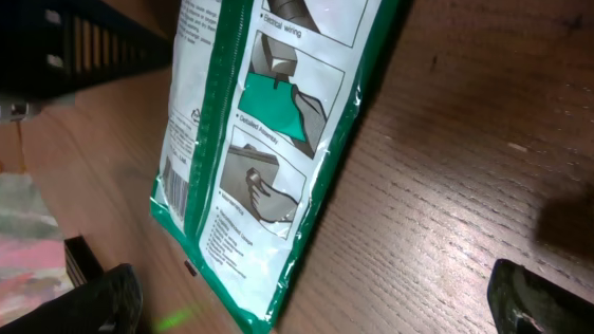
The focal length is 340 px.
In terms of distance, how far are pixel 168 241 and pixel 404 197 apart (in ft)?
0.730

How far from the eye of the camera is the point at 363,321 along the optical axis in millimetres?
155

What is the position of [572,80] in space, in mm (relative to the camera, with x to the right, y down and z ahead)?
(74, -23, 89)

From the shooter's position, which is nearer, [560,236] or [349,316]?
[560,236]

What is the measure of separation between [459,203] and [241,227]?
110 mm

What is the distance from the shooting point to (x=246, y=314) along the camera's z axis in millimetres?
201

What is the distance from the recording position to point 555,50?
0.091 m

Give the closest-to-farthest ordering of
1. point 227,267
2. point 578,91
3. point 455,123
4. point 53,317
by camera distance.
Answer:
point 53,317 → point 578,91 → point 455,123 → point 227,267

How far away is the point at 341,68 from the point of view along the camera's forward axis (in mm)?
127

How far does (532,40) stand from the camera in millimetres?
94

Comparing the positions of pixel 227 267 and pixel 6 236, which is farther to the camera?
pixel 6 236

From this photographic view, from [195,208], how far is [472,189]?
0.157 metres

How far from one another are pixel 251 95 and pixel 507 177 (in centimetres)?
11.2

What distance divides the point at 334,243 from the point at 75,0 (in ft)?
0.580

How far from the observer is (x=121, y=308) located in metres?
0.088

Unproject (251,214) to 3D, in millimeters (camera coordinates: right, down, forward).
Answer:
(-23, 24, 178)

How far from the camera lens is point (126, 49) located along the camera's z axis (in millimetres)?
201

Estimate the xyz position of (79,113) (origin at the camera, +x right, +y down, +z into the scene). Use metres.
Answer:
(-0.252, -0.062, 0.405)

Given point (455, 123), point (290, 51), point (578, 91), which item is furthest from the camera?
point (290, 51)

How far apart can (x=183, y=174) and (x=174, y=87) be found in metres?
0.053

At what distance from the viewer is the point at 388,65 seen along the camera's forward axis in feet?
0.413

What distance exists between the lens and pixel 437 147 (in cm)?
11.8

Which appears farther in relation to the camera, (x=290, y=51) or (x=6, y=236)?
(x=6, y=236)
